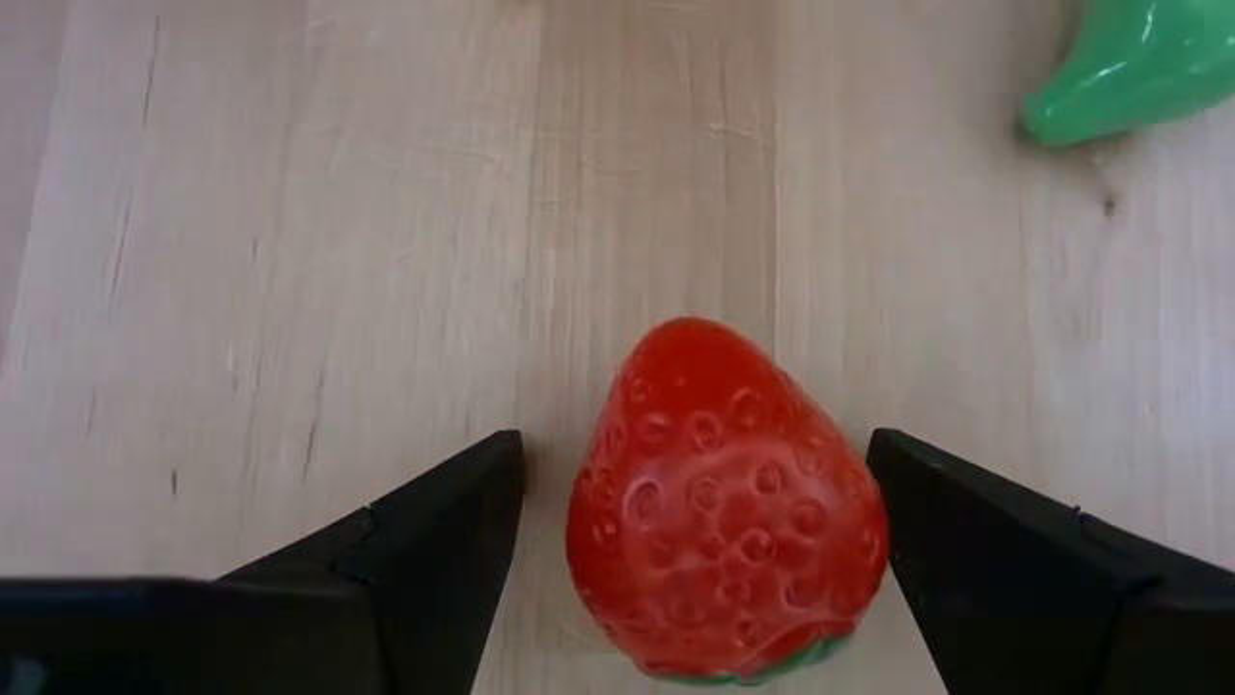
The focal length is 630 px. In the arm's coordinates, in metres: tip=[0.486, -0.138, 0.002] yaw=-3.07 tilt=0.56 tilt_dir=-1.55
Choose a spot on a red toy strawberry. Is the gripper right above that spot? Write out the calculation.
Red toy strawberry: at (726, 528)
Spot straight below the gripper: (681, 462)
Error right in the picture ≈ 0.000 m
Error up in the picture ≈ -0.009 m
Picture right, in the arm's axes = (cos(yaw), sin(yaw)) = (cos(-3.07), sin(-3.07)) = (-0.997, -0.072)
Picture up, in the arm's axes = (-sin(yaw), cos(yaw)) = (0.072, -0.997)
Move = error right · picture right + error up · picture up = 0.000 · (-0.997, -0.072) + (-0.009) · (0.072, -0.997) = (-0.001, 0.009) m
New position = tip + move = (0.486, -0.138) + (-0.001, 0.009) = (0.485, -0.129) m
Length of the move = √((-0.001)² + 0.009²) = 0.009 m
Lined up (within 0.02 m)? 0.009 < 0.02, so yes
